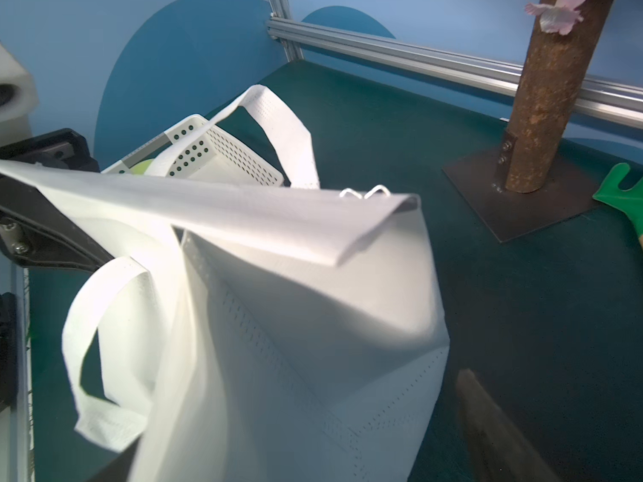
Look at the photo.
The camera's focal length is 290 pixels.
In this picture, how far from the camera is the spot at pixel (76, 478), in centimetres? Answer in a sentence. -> The spot at pixel (76, 478) lies at roughly 30.9 cm from the camera.
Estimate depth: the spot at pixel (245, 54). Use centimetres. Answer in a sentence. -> The distance from the camera to the spot at pixel (245, 54) is 73.1 cm.
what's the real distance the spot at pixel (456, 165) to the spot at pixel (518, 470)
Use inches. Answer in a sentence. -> Going straight from the spot at pixel (456, 165) to the spot at pixel (518, 470) covers 16.4 in.
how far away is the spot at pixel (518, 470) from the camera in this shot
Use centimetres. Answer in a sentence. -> Along the camera's viewing axis, the spot at pixel (518, 470) is 6.7 cm out.
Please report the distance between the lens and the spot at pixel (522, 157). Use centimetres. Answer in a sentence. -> The spot at pixel (522, 157) lies at roughly 31.7 cm from the camera.
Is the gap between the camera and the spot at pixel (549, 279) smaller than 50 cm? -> Yes
